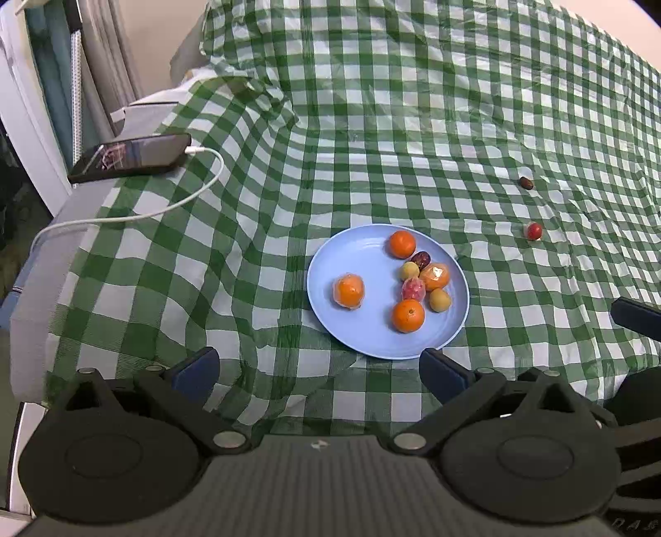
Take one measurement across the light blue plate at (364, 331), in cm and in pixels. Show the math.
True span ≈ 19.8 cm
Edges: (306, 275), (469, 308)
Span in the image = √((469 - 306)² + (308 - 275)²) = 166 px
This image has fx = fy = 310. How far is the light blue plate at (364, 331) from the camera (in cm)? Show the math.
Depth = focal length · true span / span in the image = 310 · 19.8 / 166 = 37.0 cm
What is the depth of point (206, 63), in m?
0.50
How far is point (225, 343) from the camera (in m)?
0.28
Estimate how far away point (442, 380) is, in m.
0.11
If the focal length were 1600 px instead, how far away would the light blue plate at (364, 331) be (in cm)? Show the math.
Depth = focal length · true span / span in the image = 1600 · 19.8 / 166 = 190.8 cm
